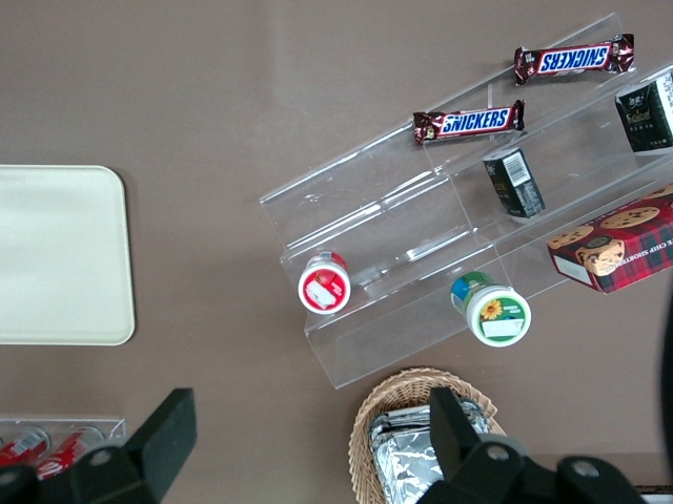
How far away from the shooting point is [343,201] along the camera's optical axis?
0.566 m

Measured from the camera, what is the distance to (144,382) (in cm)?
62.5

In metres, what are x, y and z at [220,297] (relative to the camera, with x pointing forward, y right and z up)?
(0.597, -0.176, -0.070)

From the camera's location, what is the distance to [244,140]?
0.556 meters

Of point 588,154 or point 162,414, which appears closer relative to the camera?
point 162,414

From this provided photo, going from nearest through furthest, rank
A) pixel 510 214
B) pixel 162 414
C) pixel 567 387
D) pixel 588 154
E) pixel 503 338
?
1. pixel 162 414
2. pixel 503 338
3. pixel 510 214
4. pixel 588 154
5. pixel 567 387

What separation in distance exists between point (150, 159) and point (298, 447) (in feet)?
1.548

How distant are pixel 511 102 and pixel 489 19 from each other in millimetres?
106

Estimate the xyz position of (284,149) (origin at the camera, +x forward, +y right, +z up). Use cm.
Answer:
(55.7, -7.8, 13.3)

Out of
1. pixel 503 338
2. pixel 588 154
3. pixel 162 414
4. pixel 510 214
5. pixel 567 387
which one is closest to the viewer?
pixel 162 414

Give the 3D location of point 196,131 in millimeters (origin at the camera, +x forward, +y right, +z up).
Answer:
(555, -195, 156)

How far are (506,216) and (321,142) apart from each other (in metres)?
0.268

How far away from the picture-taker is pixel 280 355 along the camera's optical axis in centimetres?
61.3

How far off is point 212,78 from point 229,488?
60.4 cm

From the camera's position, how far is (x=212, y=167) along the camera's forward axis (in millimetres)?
563

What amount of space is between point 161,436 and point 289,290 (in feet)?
1.582

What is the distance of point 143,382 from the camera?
0.625 m

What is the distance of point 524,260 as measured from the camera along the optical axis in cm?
47.0

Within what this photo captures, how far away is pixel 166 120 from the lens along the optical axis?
0.554m

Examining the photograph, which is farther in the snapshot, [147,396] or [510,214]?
[147,396]

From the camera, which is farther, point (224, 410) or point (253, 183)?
point (224, 410)

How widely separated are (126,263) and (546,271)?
550 mm

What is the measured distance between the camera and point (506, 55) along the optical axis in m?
0.536
